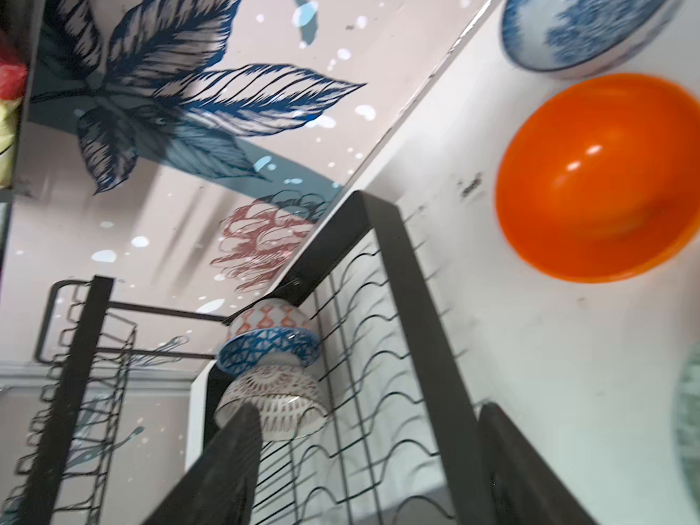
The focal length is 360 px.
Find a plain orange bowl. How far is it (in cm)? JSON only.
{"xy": [610, 168], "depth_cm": 22.0}
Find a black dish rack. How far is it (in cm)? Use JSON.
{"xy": [404, 469], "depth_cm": 28.8}
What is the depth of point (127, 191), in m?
0.489
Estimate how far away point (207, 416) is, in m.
0.516
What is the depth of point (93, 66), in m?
0.376
